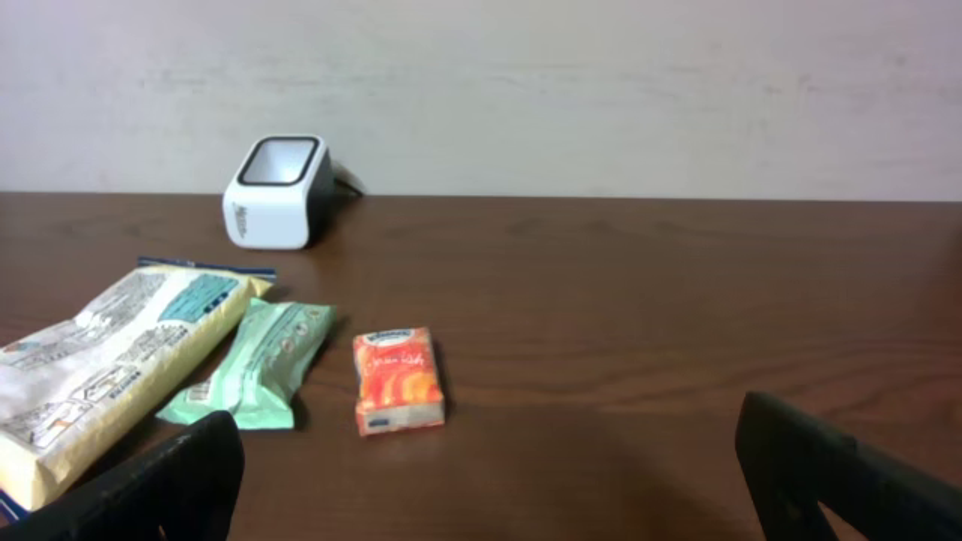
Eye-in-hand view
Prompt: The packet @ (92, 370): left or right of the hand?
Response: left

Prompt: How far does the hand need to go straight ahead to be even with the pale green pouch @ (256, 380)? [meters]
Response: 0.165 meters

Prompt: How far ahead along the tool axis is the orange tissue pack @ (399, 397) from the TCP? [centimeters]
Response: 15.8 centimeters

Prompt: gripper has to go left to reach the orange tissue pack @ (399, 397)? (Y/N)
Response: Y

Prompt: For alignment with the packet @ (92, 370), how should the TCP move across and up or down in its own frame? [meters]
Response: 0.239 meters left, 0.111 meters down

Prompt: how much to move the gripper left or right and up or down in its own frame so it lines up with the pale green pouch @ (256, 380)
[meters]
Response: 0.134 meters left, 0.112 meters down

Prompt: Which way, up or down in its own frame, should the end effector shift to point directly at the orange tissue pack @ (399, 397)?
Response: down

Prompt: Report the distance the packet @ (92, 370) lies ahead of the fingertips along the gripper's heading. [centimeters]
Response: 17.3 centimeters

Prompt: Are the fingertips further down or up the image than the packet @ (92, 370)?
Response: down

